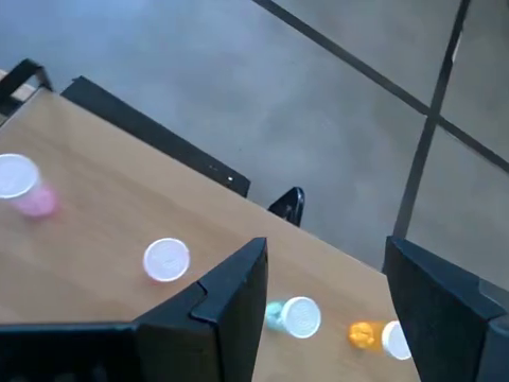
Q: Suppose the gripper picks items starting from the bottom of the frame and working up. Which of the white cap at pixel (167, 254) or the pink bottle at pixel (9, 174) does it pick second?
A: The pink bottle.
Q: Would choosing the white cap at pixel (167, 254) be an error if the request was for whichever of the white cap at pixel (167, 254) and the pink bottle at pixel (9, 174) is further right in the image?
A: No.
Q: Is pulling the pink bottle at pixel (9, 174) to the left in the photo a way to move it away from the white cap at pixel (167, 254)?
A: Yes.
